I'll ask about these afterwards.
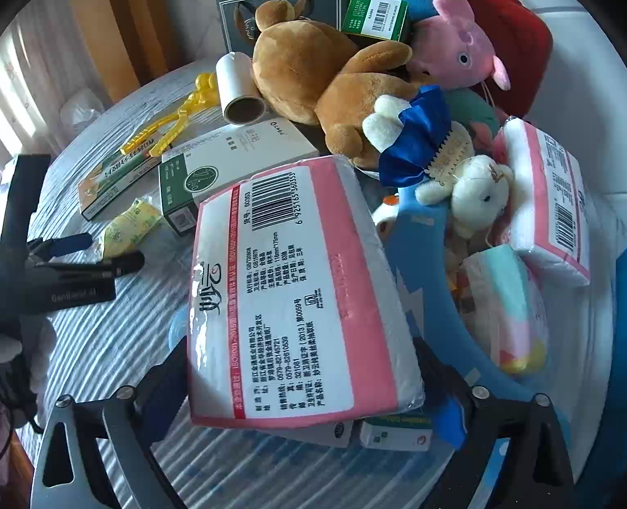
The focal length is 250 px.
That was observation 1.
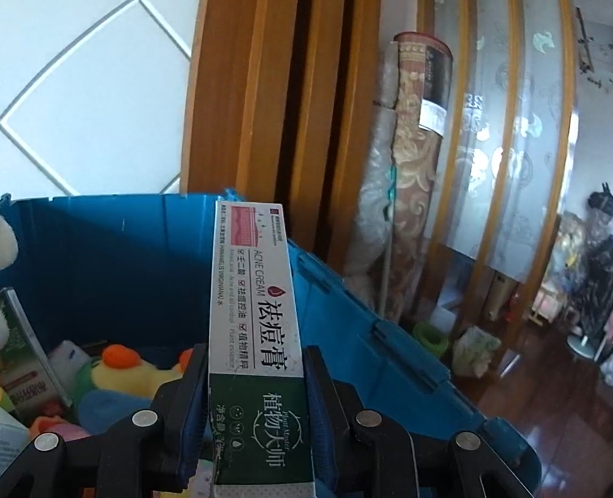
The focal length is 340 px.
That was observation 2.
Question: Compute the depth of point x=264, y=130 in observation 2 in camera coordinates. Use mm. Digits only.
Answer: 693

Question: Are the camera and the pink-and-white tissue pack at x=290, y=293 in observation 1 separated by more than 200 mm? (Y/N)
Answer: N

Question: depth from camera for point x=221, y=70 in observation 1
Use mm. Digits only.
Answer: 221

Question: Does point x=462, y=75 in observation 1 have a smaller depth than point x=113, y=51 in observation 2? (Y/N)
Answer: Y

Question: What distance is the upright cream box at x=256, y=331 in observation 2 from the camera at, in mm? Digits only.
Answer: 112

